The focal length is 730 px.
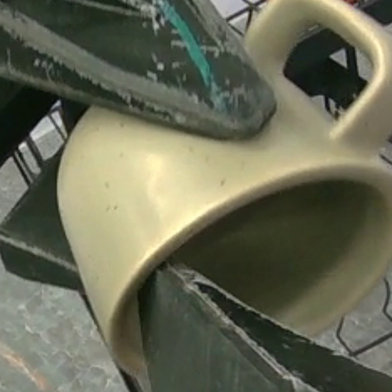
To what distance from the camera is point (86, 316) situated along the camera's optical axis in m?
0.61

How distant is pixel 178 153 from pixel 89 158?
0.078 feet

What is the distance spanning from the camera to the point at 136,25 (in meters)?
0.15

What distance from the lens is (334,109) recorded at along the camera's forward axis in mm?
651

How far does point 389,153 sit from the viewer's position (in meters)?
0.63

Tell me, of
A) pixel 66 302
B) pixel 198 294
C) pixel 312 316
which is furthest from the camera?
pixel 66 302

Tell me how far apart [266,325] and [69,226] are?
0.07 meters

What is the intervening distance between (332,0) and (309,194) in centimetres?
4.0

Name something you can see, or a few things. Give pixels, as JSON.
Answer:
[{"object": "cup", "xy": [226, 216]}]

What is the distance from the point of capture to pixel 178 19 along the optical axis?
15.5 cm

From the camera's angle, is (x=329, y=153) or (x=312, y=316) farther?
(x=312, y=316)

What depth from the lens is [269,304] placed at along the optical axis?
0.17 m

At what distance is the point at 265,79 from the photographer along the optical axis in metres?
0.14

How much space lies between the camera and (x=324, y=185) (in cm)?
16.1

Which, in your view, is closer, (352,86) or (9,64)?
(9,64)

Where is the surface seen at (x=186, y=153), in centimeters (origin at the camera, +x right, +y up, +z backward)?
(-0.2, 0.8, -14.1)

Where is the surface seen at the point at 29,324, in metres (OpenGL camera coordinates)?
(-0.144, -0.112, -0.619)

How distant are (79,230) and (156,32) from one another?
0.146 ft
